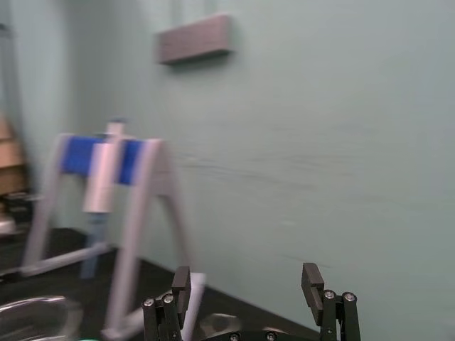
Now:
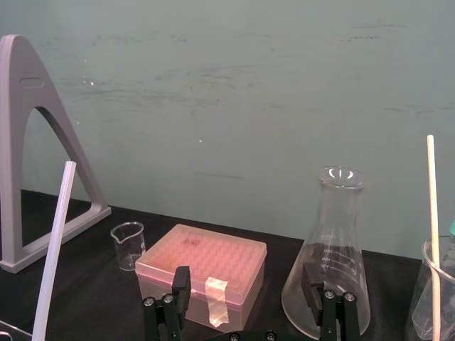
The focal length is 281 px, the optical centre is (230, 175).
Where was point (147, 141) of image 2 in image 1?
[235, 214]
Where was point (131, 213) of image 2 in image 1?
[219, 293]
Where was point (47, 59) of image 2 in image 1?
[161, 137]
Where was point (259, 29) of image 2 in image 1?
[357, 123]
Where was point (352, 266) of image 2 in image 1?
out of view
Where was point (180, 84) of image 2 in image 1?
[272, 166]
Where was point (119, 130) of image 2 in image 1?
[210, 201]
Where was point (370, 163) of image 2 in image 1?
out of view
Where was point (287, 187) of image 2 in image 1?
[381, 284]
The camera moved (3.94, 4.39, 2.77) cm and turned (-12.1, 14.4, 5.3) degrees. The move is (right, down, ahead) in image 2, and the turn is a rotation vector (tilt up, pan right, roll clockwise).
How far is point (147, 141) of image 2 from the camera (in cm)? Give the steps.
In image 1: (235, 214)
Lens distortion: small
Without the rotation = (235, 214) rotated by (12.1, -14.4, -5.3) degrees = (164, 157)
Disparity in x = 164 - 147 = 17 px
Pixels from centre = 164 - 230 = -66 px
Depth = (focal length × move right - pixels from centre × move ahead) / disparity = (281 × 3.94 - (-66) × 2.77) / 17 = (1107.14 - (-182.82)) / 17 = 1289.96 / 17 = 75.9 cm
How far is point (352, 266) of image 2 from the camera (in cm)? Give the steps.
In image 1: out of view, so can't triangulate
Depth by eye ≈ 24.1 cm
